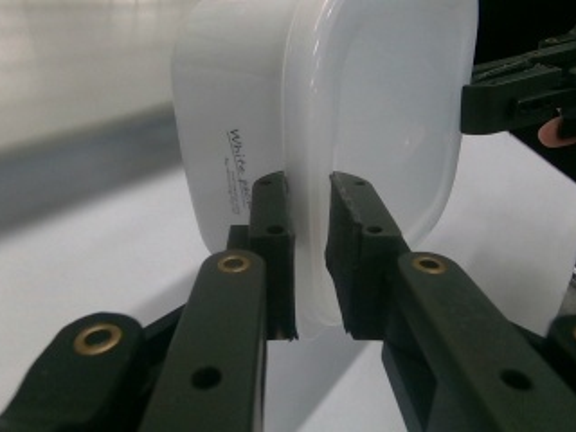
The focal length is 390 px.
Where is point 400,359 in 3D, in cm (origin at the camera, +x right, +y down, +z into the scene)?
(2.3, 2.9, 7.8)

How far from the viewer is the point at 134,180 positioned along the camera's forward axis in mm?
242

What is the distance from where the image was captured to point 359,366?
223 millimetres

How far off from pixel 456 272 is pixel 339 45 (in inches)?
3.04

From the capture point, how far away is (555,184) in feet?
1.48

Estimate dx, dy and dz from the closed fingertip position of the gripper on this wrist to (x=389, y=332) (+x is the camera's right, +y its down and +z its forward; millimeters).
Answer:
(14, 19, -28)

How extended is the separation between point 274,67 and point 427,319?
87mm

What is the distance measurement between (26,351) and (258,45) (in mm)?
160

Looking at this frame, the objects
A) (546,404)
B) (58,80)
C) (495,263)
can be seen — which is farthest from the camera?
(495,263)

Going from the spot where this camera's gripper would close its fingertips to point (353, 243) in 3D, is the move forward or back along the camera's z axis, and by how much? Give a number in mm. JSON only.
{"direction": "back", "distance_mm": 25}

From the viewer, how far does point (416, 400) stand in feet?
0.23

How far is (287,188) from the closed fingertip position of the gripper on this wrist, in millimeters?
17

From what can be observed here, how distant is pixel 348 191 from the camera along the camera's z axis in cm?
10.4

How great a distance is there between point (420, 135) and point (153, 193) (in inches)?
6.26

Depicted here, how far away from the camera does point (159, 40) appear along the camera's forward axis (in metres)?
0.32

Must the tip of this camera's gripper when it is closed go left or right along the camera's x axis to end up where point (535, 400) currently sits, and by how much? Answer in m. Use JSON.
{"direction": "right", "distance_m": 0.022}

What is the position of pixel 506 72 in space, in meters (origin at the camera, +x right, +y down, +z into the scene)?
(0.105, -0.069, 0.187)

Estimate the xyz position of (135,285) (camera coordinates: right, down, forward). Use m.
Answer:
(-0.080, 0.036, 0.202)

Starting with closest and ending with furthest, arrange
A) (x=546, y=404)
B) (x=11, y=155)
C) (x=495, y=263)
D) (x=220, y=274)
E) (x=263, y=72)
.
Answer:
(x=546, y=404)
(x=220, y=274)
(x=263, y=72)
(x=11, y=155)
(x=495, y=263)

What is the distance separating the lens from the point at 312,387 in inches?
8.05

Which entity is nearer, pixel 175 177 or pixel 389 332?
pixel 389 332

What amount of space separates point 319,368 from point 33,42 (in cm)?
28.2

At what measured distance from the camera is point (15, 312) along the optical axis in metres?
0.17

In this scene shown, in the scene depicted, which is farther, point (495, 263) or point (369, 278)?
point (495, 263)

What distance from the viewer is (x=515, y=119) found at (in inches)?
6.92

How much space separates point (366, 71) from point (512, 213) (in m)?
0.30
